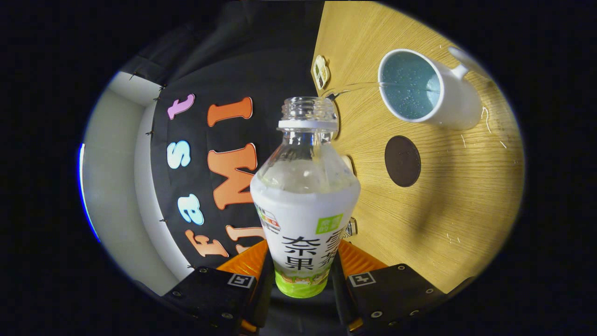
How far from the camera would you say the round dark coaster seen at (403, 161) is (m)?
roughly 0.213 meters
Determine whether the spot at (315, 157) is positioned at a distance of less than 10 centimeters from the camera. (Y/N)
Y
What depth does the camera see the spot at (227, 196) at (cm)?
roughly 68.6 centimeters
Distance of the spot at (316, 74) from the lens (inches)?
roughly 19.0 inches
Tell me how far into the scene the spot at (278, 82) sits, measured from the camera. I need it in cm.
roughly 66.7 centimeters
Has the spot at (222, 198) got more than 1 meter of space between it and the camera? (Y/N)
N
